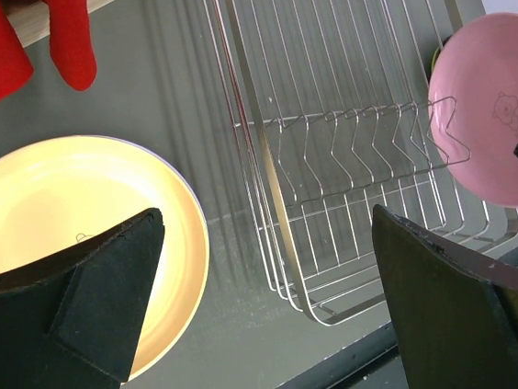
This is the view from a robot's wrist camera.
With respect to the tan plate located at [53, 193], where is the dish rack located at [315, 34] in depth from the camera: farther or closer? farther
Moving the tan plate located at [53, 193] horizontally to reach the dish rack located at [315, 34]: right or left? right
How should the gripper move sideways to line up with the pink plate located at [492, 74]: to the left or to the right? right
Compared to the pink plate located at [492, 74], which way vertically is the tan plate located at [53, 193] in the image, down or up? down
